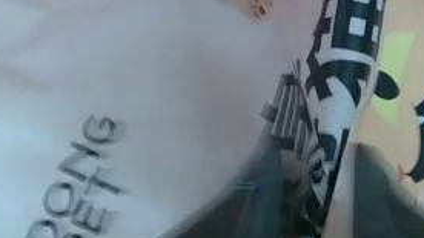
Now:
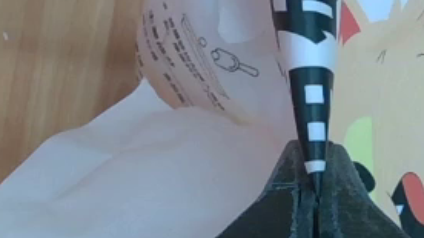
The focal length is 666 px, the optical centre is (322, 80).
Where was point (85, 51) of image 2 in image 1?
hidden
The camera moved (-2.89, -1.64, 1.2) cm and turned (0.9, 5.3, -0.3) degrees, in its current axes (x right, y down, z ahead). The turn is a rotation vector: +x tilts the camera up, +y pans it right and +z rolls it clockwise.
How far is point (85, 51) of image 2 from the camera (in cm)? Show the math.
Match in image 1: hidden, so can't triangulate
Estimated depth ~ 27.8 cm
